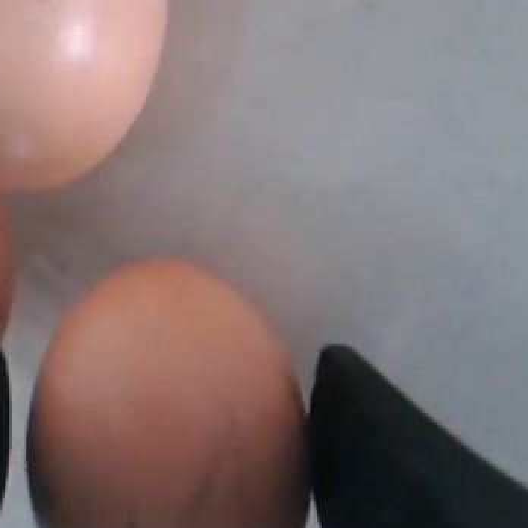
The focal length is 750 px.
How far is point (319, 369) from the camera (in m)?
0.11
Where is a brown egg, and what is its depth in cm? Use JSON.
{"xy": [167, 480], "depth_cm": 9.4}
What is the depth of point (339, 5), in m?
0.12
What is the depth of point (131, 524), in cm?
9.4
